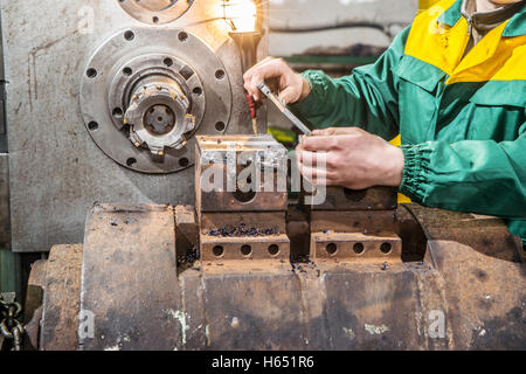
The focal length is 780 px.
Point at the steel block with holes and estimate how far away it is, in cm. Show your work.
Position in the image: (241, 198)
Edge pixels: (236, 136), (247, 258)
Size in pixels = sqrt((247 - 236)**2 + (258 - 136)**2) = 122 px
Real size ~ 20.0 cm
Depth = focal length * real size / size in pixels = 780 * 20.0 / 122 = 127.9 cm
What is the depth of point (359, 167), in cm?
127.0
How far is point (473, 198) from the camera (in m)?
1.279
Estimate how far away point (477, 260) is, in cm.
128.7
